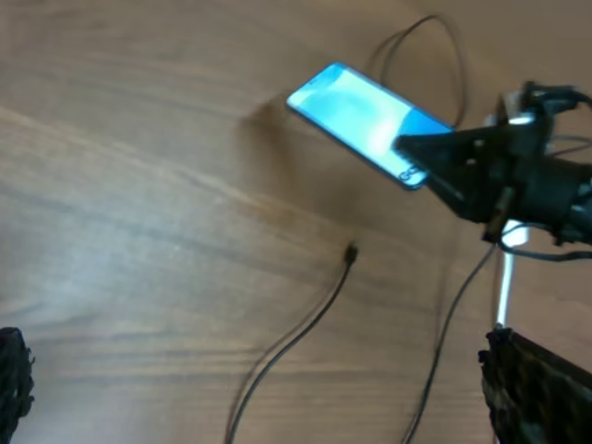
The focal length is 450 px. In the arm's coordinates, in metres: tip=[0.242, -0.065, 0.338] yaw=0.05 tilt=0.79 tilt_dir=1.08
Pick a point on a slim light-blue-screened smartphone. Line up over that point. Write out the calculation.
Slim light-blue-screened smartphone: pixel (355, 109)
Going straight down, the gripper lands at: (67, 302)
Gap right in the image ≈ 0.219 m
Gap up in the image ≈ 0.175 m
Image right, in the arm's axes = (cos(yaw), sin(yaw)) = (cos(0.05), sin(0.05)) = (0.999, 0.050)
Image up, in the arm's axes = (-sin(yaw), cos(yaw)) = (-0.050, 0.999)
Move = gap right × image right + gap up × image up = 0.219 × (0.999, 0.050) + 0.175 × (-0.050, 0.999) = (0.210, 0.186) m
Goal = tip + move = (0.242, -0.065) + (0.210, 0.186) = (0.452, 0.121) m
Length of the move = √(0.210² + 0.186²) = 0.281 m
Lined up before moving (within 0.02 m)? 0.281 ≥ 0.02, so no
